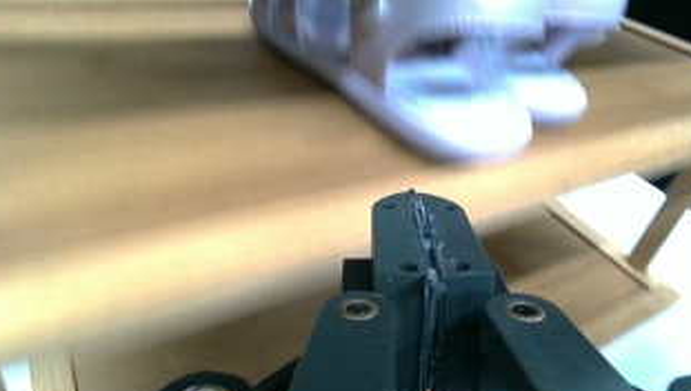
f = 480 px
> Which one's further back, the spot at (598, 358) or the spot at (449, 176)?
That would be the spot at (449, 176).
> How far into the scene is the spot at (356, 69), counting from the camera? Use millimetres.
Estimated at 190 mm.
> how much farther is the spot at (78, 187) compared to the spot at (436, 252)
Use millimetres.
About 52 mm.
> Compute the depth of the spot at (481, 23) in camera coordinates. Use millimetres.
That's 158 mm.
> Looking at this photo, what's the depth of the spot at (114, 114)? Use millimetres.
Roughly 170 mm from the viewpoint.
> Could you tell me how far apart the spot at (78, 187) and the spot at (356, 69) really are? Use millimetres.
The distance is about 105 mm.
